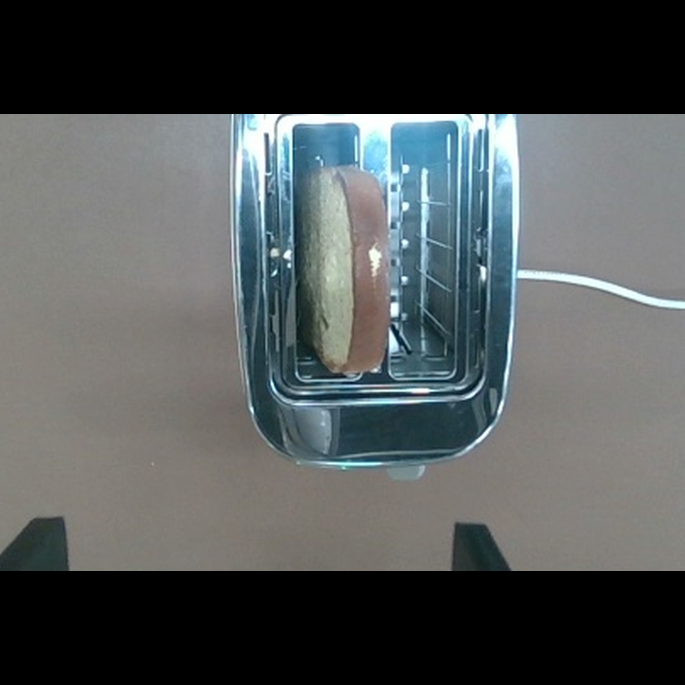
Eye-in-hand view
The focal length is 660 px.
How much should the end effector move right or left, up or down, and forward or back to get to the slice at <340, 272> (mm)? 27 millimetres to the right, 55 millimetres up and 163 millimetres forward
